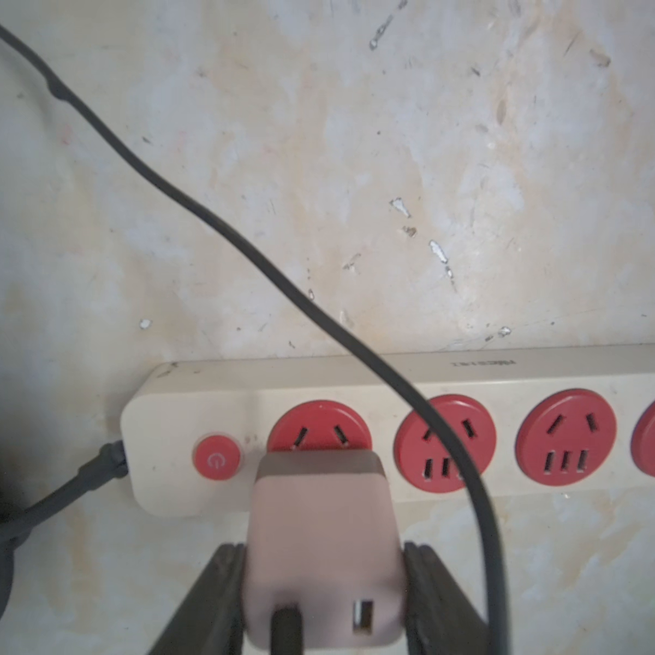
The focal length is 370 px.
What is the forward (approach-axis) distance from the jaw tips to the red button @ x=216, y=458?
3.0 cm
From the wrist camera, does the red button @ x=216, y=458 show up left or right of the gripper?
left
Shift the hand to face the pink plug adapter @ x=323, y=544: how much over and up or down?
0.3 cm to the right, 1.2 cm up
